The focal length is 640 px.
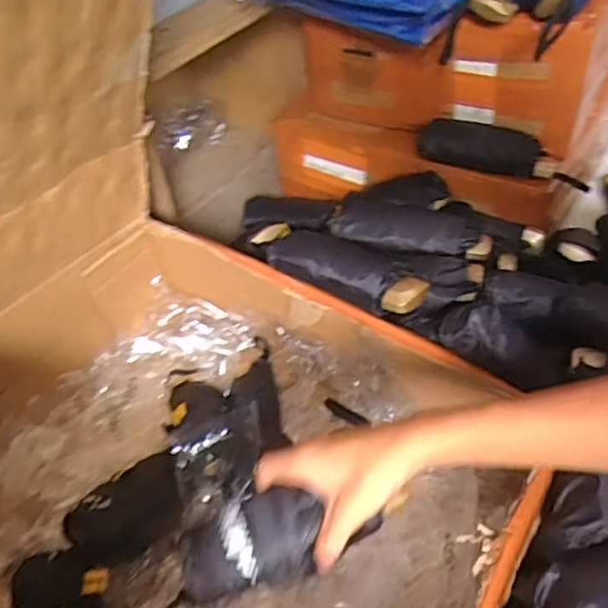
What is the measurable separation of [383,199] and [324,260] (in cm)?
15.6

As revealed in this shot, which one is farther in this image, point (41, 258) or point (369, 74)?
point (369, 74)

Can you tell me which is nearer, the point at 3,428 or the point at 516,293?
the point at 516,293

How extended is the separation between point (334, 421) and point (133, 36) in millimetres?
442

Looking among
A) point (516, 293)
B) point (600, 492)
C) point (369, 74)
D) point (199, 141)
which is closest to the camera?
point (600, 492)

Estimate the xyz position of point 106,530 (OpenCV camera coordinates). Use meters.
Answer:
(-0.187, 0.215, 0.640)

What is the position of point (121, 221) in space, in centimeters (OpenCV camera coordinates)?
(-21.3, -9.8, 76.7)

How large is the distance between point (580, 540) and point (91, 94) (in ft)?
1.756

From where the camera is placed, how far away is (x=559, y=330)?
1.876ft

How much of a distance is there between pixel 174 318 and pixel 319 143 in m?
0.305

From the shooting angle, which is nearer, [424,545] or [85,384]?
[424,545]

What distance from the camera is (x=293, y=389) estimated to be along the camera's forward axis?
2.623 ft

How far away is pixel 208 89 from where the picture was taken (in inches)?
44.04

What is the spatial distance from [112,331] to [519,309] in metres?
0.493

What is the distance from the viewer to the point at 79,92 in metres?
0.555

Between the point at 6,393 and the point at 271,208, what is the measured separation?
41.5 centimetres

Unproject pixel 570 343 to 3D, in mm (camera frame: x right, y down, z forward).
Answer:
(243, 36, 572)

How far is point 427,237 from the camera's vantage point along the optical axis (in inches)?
28.03

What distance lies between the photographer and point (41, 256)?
0.686 m

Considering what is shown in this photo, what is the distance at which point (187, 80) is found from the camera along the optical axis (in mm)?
1120

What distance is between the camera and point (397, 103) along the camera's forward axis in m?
0.814

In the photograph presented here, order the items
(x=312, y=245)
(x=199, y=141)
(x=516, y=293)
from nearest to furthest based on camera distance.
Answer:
1. (x=516, y=293)
2. (x=312, y=245)
3. (x=199, y=141)

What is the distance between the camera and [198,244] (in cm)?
73.7
